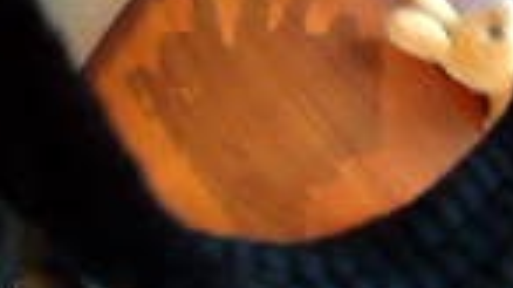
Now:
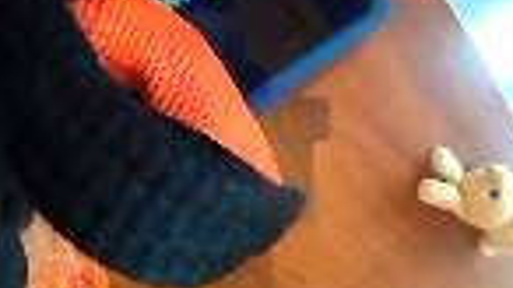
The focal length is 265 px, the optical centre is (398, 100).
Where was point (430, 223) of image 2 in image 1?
[413, 84]
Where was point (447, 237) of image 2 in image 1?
[437, 105]
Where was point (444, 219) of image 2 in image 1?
[430, 79]
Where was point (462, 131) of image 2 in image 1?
out of view
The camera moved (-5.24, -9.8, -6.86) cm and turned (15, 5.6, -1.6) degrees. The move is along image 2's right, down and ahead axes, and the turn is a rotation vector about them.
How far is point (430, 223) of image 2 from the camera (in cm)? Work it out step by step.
Same point in image 1: (413, 84)
Lens distortion: too large to triangulate
Depth by eye ≈ 29.1 cm
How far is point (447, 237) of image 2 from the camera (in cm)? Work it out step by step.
Same point in image 1: (437, 105)
Lens distortion: too large to triangulate
Depth by eye ≈ 29.7 cm
